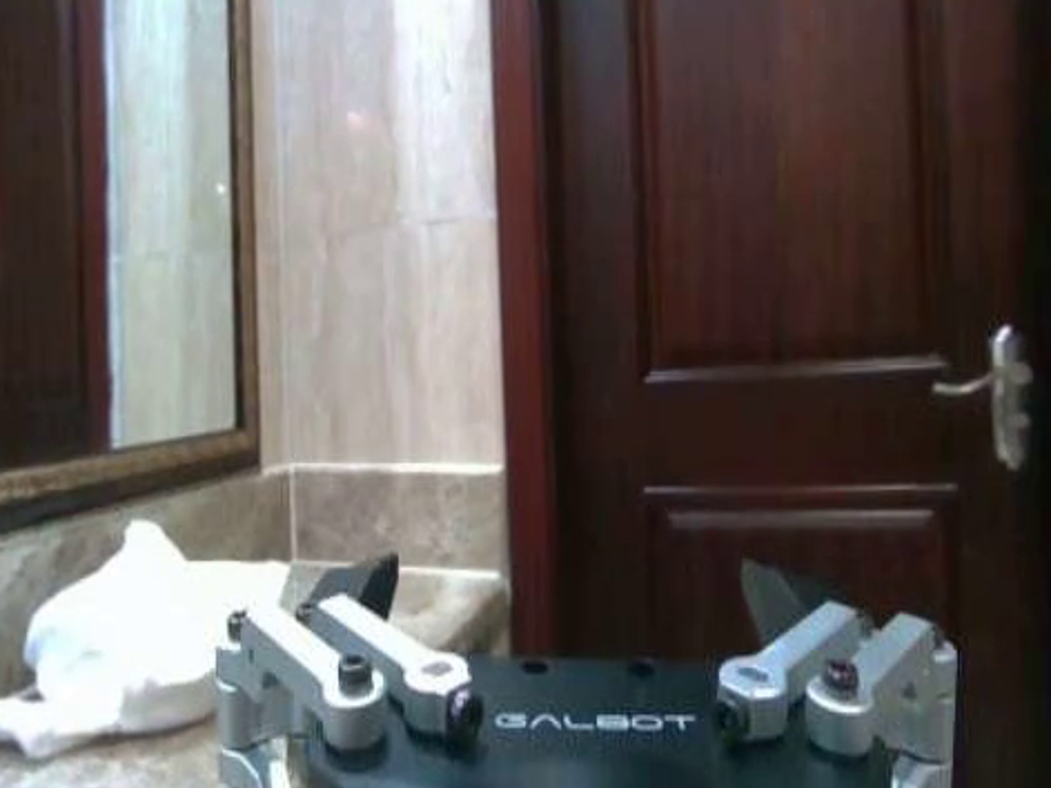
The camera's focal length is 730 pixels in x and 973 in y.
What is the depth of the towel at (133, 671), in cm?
68.9
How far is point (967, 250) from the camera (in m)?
1.015
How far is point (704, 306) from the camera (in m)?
1.111
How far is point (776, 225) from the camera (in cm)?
108.5
